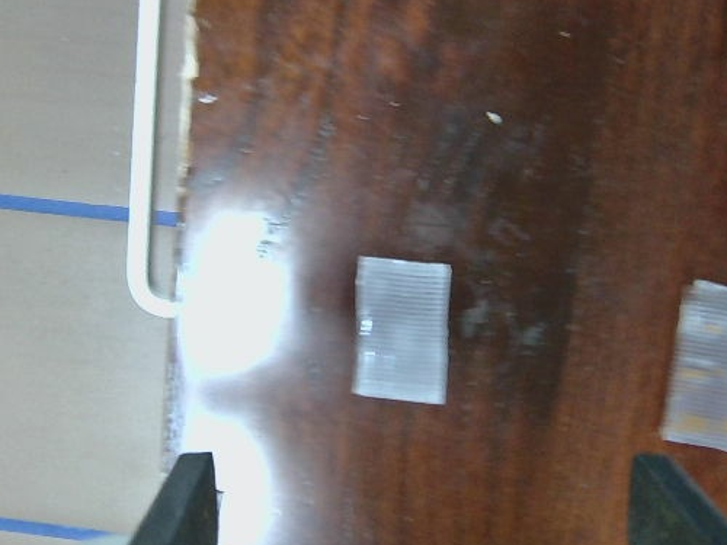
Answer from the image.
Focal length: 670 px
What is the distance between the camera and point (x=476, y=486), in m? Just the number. 0.257
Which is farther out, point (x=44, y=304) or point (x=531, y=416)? point (x=44, y=304)
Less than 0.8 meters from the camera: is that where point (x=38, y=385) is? Yes.
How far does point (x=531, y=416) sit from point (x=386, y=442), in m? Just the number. 0.055
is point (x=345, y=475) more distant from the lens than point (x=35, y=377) No.
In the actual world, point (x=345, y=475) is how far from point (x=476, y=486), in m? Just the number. 0.049
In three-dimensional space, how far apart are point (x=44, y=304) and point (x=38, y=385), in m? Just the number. 0.058
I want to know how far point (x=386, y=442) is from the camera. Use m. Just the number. 0.255
